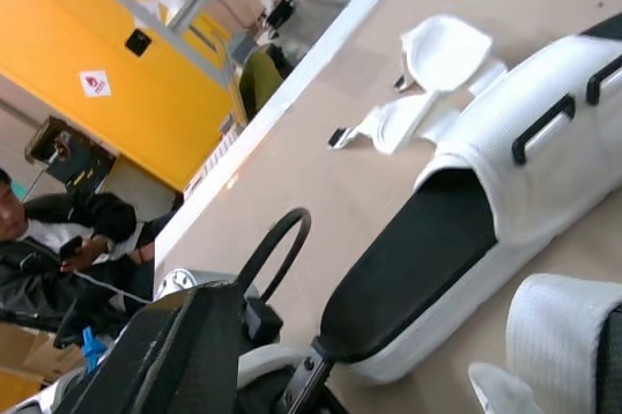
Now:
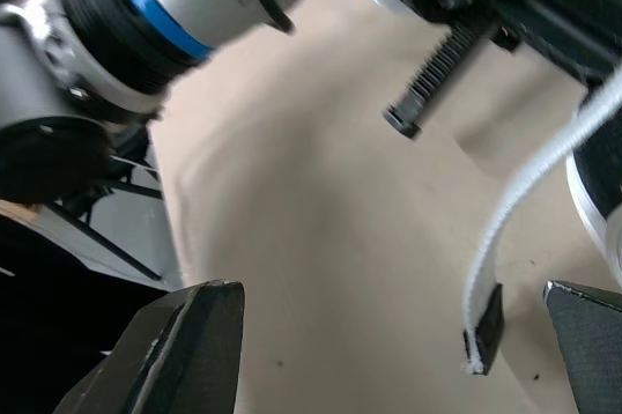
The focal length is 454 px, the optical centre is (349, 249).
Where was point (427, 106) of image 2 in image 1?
out of view
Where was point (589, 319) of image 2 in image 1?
on the gripper
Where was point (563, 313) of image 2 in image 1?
on the gripper
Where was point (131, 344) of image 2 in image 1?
on the gripper
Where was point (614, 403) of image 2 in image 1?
on the gripper
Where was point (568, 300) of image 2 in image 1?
on the gripper
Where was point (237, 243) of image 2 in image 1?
out of view
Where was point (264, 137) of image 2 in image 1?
out of view
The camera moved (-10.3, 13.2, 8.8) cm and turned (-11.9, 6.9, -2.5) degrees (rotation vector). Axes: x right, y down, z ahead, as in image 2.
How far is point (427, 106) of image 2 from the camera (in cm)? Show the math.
In image 1: out of view, so can't triangulate
Depth by eye ~ 15.7 cm
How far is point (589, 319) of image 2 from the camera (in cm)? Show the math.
In image 1: it moves with the camera, so can't triangulate
Depth by eye ~ 8.4 cm
